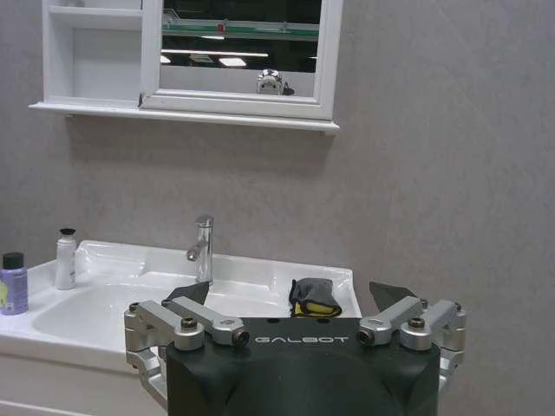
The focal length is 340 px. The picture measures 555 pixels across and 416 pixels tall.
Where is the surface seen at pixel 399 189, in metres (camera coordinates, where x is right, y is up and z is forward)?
(0.343, 0.055, 0.918)

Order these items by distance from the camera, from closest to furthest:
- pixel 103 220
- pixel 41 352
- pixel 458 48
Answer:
pixel 41 352
pixel 458 48
pixel 103 220

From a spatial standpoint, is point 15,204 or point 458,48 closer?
point 458,48

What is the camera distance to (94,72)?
3.165 ft

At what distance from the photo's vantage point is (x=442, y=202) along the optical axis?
910 mm

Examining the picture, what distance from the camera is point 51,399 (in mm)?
575

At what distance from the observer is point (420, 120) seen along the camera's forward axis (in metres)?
0.889

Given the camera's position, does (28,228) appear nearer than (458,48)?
No

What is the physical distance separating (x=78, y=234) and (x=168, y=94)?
0.534m

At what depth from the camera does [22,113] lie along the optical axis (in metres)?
1.008

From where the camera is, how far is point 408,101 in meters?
0.886

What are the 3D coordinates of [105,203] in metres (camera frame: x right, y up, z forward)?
(-0.505, 0.019, 1.014)

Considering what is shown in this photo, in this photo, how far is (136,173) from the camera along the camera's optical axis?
991 millimetres

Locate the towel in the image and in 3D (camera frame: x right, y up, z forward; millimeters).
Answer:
[314,299], at (97, -210, 790)

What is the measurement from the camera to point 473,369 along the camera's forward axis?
963 millimetres

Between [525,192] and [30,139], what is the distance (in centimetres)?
141.7

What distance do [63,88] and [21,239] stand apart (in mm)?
501

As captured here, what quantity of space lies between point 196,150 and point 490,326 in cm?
96.7
